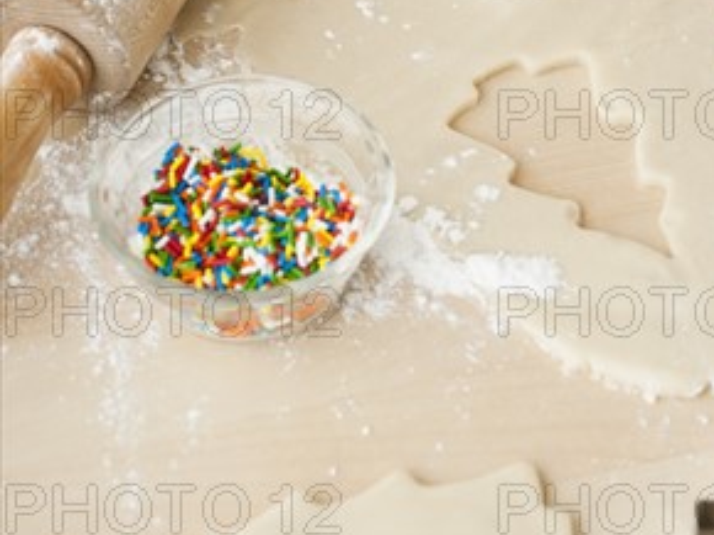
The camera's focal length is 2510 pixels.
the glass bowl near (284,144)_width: 0.086 m
